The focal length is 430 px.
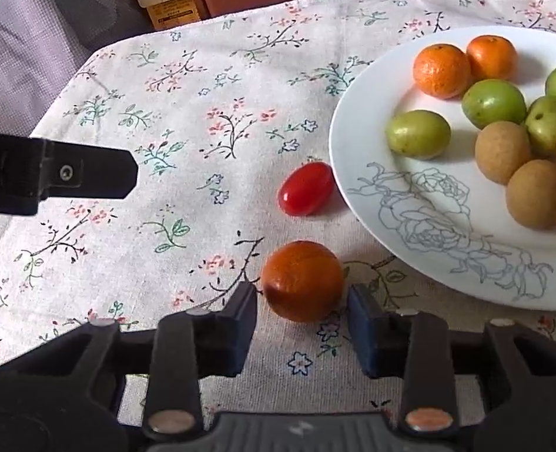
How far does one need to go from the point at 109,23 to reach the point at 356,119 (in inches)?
17.81

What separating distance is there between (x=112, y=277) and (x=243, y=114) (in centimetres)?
13.3

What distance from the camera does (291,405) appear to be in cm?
15.5

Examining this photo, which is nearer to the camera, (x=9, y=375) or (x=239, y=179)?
(x=9, y=375)

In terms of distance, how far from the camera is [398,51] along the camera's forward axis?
0.26 m

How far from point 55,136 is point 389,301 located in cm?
29.3

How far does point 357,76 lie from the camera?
0.27 meters

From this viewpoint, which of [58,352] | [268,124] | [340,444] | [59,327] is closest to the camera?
[340,444]

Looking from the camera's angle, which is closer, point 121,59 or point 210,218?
point 210,218

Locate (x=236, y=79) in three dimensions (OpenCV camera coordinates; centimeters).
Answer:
(-3.1, -10.7, 30.7)

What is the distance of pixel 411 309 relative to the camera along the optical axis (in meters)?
0.17

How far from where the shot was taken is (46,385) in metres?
0.06

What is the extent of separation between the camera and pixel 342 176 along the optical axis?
0.20m

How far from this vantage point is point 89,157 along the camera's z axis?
0.456 ft

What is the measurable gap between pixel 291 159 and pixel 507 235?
0.12 meters

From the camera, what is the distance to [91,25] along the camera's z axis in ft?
1.65

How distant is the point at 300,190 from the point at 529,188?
10.3 centimetres

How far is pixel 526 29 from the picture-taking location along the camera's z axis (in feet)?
0.78

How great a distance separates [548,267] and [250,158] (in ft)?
0.54

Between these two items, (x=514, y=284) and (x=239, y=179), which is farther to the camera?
(x=239, y=179)

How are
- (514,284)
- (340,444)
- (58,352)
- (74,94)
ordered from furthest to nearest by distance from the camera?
(74,94)
(514,284)
(58,352)
(340,444)

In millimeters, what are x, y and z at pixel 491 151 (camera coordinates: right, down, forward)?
(95, -32, 177)

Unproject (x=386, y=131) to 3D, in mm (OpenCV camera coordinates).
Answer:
(55, -47, 213)
